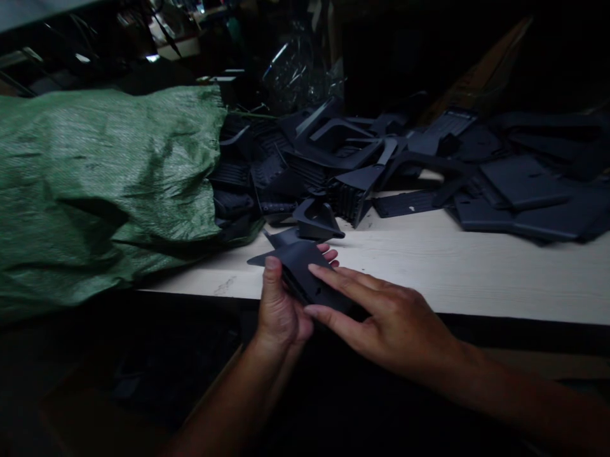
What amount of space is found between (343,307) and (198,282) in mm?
319

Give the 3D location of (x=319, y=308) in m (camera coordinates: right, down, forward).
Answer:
(0.015, 0.116, 0.220)

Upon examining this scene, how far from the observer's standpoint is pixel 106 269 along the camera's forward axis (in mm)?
358

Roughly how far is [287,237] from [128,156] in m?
0.306

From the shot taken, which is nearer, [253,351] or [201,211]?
[253,351]

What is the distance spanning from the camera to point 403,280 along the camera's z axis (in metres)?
0.357

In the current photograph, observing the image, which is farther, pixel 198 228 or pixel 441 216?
pixel 441 216

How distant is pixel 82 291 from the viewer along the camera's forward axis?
342mm

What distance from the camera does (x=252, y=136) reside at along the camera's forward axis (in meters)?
0.411

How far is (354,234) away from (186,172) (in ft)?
1.125

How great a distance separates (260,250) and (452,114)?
573 millimetres

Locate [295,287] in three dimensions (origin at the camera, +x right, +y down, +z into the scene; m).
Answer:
(-0.011, 0.088, 0.227)

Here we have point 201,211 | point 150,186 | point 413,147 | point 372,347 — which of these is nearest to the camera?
point 372,347

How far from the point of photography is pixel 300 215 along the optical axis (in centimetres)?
35.8

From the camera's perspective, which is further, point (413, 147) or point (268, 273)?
point (413, 147)

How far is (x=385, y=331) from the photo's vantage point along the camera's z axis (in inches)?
7.13

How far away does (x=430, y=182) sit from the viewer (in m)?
0.474

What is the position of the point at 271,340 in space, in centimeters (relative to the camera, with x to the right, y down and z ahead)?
(-3.8, 16.2, 21.7)

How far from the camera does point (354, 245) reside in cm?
41.4

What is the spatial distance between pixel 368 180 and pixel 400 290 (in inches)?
8.66

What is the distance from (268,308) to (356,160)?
371mm

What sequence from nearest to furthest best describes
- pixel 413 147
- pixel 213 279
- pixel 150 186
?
1. pixel 150 186
2. pixel 213 279
3. pixel 413 147

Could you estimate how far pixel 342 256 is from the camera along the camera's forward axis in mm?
403
